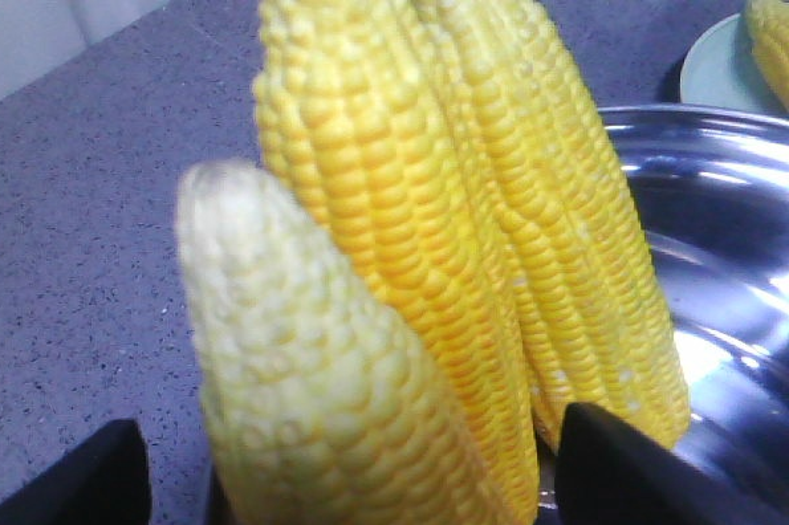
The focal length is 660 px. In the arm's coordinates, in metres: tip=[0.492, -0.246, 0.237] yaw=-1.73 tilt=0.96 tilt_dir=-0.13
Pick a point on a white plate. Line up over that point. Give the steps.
White plate: at (719, 76)
Where the gripper would land: (350, 454)
Offset right in the image ≈ 0.219 m
Offset up in the image ≈ 0.283 m
Image right, in the arm's axes = (cos(yaw), sin(yaw)) = (cos(-1.73), sin(-1.73)) = (-0.159, -0.987)
Image up, in the arm's axes = (-sin(yaw), cos(yaw)) = (0.987, -0.159)
Move = offset right * image right + offset up * image up = 0.219 * (-0.159, -0.987) + 0.283 * (0.987, -0.159) = (0.244, -0.261) m
Target = tip + move = (0.492, -0.246) + (0.244, -0.261) = (0.736, -0.507) m
Distance to move = sqrt(0.244^2 + (-0.261)^2) = 0.357 m
Lined up before the move (within 0.02 m)? 0.357 >= 0.02, so no
